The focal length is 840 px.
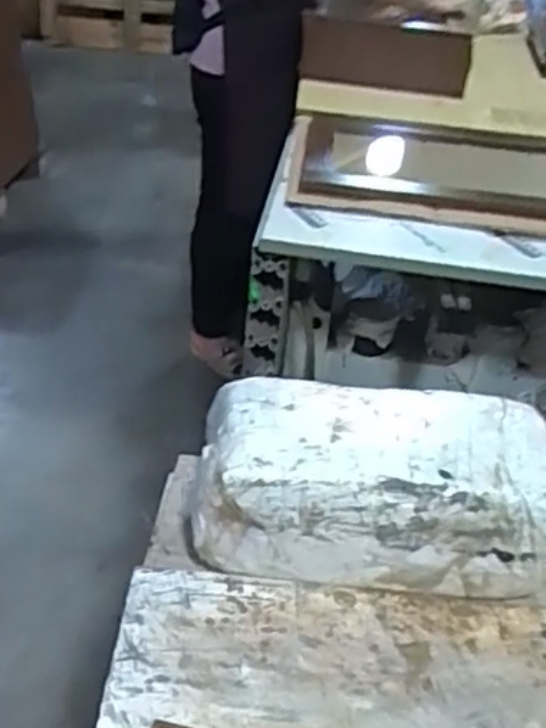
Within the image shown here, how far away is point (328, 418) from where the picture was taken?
0.566m

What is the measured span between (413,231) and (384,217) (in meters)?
0.068

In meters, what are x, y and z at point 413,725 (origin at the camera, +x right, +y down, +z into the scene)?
(0.083, 0.214, 0.487)

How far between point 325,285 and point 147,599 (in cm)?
104.7

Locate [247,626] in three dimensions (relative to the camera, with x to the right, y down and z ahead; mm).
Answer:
(-16, 171, 538)

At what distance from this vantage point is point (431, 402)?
1.958ft

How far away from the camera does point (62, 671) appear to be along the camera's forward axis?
60.39 inches

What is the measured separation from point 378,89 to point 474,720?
1.442 m

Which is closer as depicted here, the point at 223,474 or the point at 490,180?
the point at 223,474

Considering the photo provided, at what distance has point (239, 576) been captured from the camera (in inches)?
22.51

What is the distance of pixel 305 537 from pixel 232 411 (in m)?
0.100

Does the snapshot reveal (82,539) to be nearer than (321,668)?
No

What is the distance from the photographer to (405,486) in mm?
531

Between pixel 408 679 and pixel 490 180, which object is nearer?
pixel 408 679

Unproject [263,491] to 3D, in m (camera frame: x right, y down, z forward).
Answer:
(-0.006, 0.081, 0.530)

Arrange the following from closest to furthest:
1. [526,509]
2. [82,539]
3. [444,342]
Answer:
[526,509], [444,342], [82,539]

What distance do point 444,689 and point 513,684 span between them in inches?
1.82

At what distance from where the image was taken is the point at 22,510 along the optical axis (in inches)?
78.30

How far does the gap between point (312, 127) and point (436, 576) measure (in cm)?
110.8

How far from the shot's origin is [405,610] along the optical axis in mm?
563

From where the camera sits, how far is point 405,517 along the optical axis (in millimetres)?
535

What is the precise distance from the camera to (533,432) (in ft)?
1.893

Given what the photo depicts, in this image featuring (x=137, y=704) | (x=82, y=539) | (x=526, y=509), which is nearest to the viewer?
(x=137, y=704)
